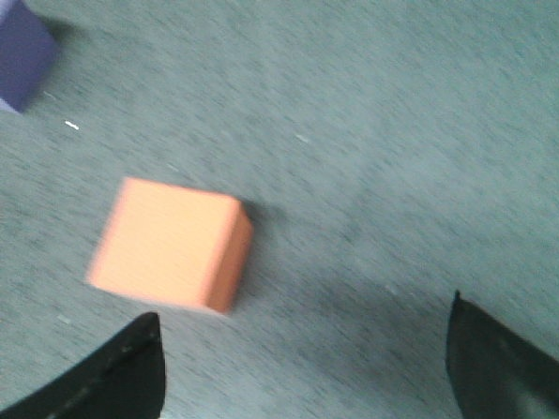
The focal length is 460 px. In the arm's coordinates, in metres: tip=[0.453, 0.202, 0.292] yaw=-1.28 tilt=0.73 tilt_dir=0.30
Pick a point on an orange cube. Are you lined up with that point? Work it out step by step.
Orange cube: at (173, 247)
Spot straight below the gripper: (312, 370)
Gap right in the picture ≈ -0.069 m
Gap up in the picture ≈ 0.058 m
Picture right, in the arm's axes = (cos(yaw), sin(yaw)) = (cos(-1.28), sin(-1.28)) = (0.287, -0.958)
Picture up, in the arm's axes = (-sin(yaw), cos(yaw)) = (0.958, 0.287)
Move = gap right · picture right + gap up · picture up = -0.069 · (0.287, -0.958) + 0.058 · (0.958, 0.287) = (0.036, 0.083) m
New position = tip + move = (0.453, 0.202) + (0.036, 0.083) = (0.489, 0.285) m
Length of the move = √(0.036² + 0.083²) = 0.090 m
Lined up (within 0.02 m)? 0.090 ≥ 0.02, so no
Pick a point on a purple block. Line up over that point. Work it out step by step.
Purple block: at (28, 47)
Spot straight below the gripper: (312, 370)
Gap right in the picture ≈ -0.186 m
Gap up in the picture ≈ 0.211 m
Picture right, in the arm's axes = (cos(yaw), sin(yaw)) = (cos(-1.28), sin(-1.28)) = (0.287, -0.958)
Picture up, in the arm's axes = (-sin(yaw), cos(yaw)) = (0.958, 0.287)
Move = gap right · picture right + gap up · picture up = -0.186 · (0.287, -0.958) + 0.211 · (0.958, 0.287) = (0.149, 0.239) m
New position = tip + move = (0.453, 0.202) + (0.149, 0.239) = (0.602, 0.441) m
Length of the move = √(0.149² + 0.239²) = 0.282 m
Lined up to begin with (within 0.02 m)? 0.282 ≥ 0.02, so no
